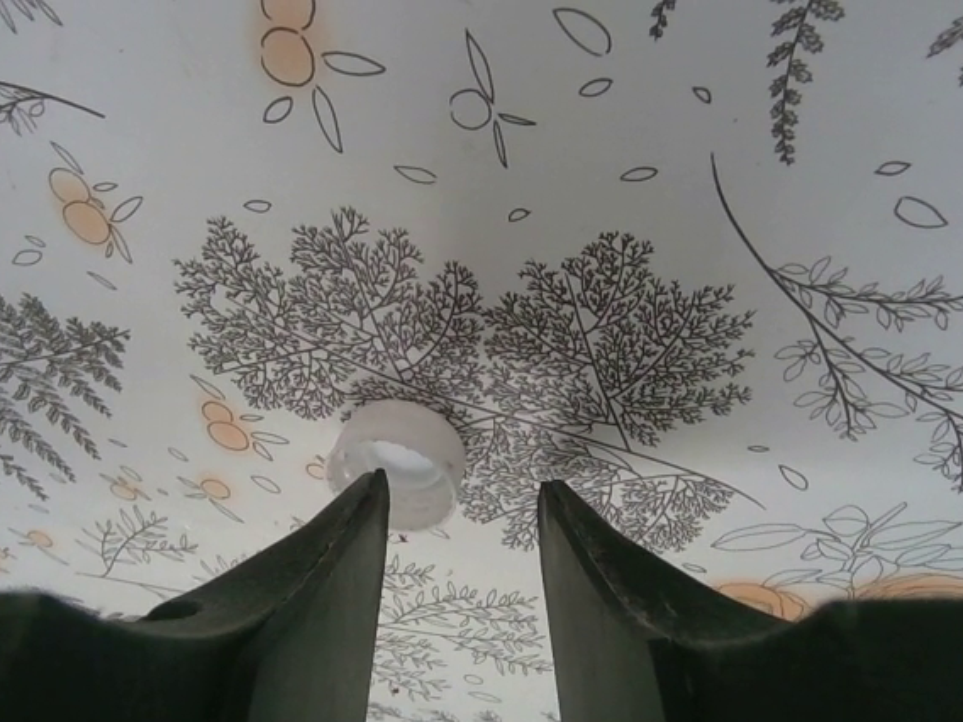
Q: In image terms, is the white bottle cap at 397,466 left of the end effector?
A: yes
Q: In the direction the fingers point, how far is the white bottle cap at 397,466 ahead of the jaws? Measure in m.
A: 0.011 m
